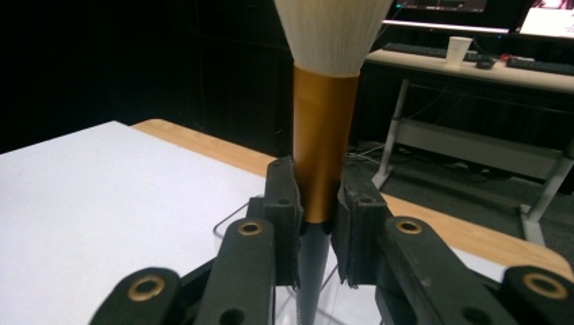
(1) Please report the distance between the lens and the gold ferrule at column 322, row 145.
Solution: About 7.9 centimetres.
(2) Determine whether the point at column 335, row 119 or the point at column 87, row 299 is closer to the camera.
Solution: The point at column 335, row 119.
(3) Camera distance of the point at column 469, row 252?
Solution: About 38.3 centimetres.
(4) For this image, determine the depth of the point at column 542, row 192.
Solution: About 137.9 centimetres.
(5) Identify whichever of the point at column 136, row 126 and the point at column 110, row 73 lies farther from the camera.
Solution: The point at column 110, row 73.
